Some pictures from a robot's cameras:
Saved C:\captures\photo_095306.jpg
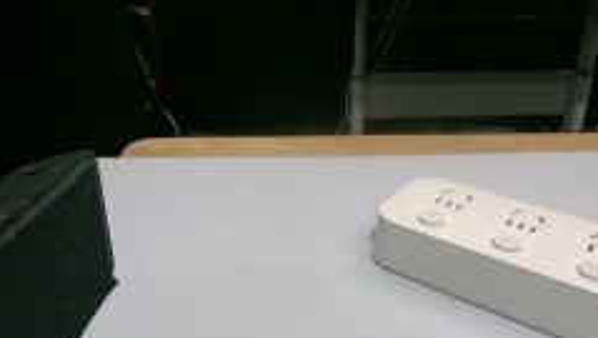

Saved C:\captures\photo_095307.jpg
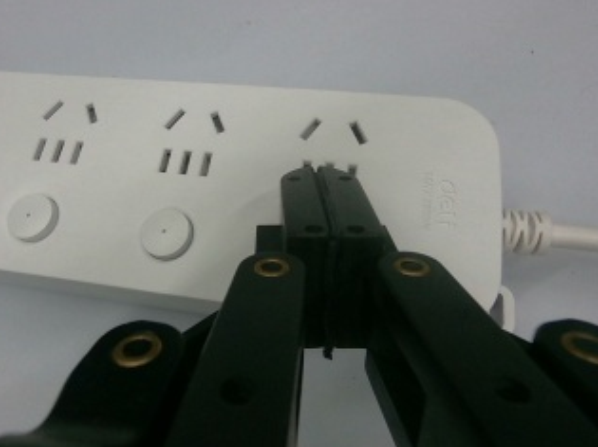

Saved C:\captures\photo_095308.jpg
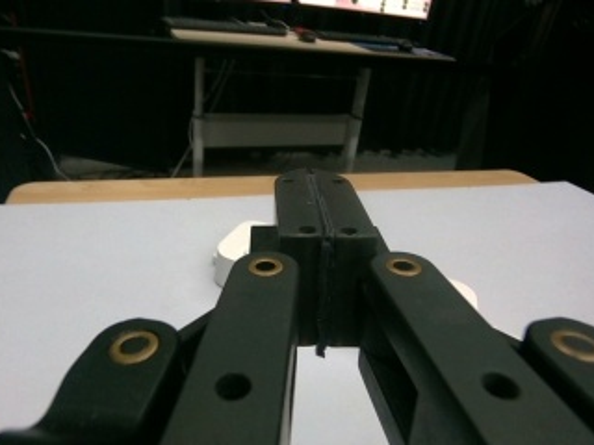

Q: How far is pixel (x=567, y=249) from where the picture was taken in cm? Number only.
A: 47.4
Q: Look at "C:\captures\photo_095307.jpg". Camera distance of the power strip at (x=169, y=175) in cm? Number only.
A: 12.6
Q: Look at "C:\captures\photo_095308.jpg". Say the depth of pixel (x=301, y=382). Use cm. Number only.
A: 26.4
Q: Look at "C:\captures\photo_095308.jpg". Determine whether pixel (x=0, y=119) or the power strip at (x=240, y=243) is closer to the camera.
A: power strip at (x=240, y=243)
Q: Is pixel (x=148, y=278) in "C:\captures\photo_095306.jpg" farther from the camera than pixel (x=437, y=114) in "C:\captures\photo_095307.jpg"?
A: Yes
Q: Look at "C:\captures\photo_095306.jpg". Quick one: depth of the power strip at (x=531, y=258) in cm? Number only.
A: 26.1
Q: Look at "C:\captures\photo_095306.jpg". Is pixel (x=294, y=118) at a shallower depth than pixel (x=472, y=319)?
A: No
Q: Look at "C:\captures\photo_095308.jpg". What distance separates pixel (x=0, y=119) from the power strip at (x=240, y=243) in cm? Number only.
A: 139.1
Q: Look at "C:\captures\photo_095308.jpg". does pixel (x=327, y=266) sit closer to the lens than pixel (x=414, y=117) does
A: Yes
